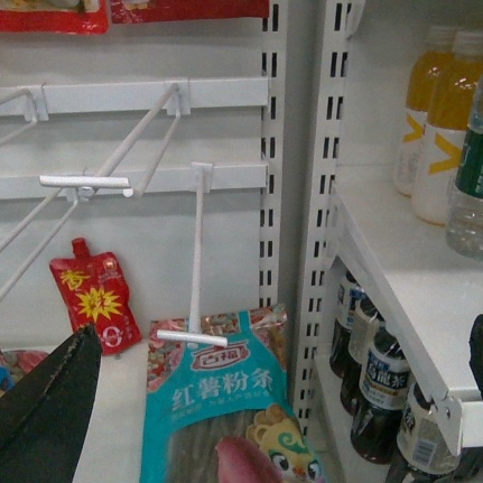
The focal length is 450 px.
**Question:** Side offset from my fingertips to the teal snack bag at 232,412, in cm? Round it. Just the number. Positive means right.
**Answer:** -2

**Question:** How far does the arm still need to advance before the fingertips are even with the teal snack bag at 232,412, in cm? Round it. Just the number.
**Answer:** 26

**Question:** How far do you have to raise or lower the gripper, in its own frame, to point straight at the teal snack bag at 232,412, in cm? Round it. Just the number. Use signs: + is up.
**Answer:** -35

